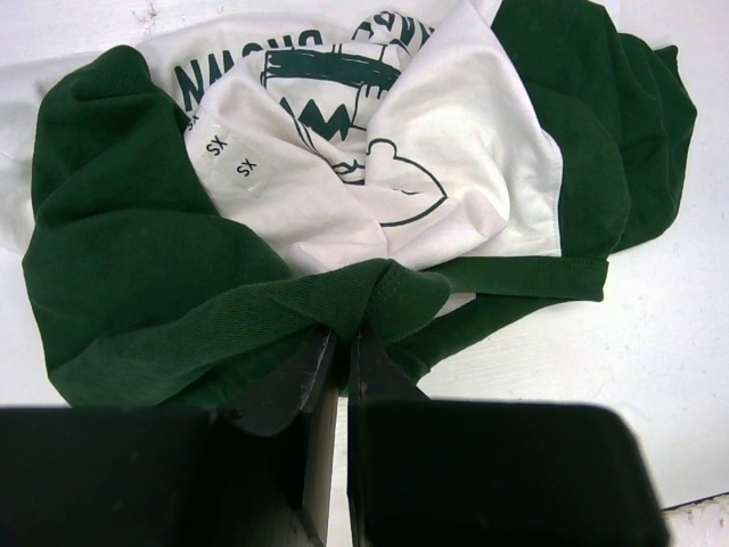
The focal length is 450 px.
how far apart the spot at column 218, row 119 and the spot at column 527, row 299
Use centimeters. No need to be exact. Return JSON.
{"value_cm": 21}
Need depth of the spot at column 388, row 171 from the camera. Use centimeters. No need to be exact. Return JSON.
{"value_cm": 25}
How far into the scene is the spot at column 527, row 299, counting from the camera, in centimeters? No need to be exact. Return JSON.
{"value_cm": 28}
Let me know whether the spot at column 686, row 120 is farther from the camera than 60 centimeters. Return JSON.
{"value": false}
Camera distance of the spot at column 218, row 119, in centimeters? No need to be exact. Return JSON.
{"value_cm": 22}
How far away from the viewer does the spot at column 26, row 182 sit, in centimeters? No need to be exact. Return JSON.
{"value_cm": 26}
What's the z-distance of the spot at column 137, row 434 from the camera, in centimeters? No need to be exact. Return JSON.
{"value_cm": 3}
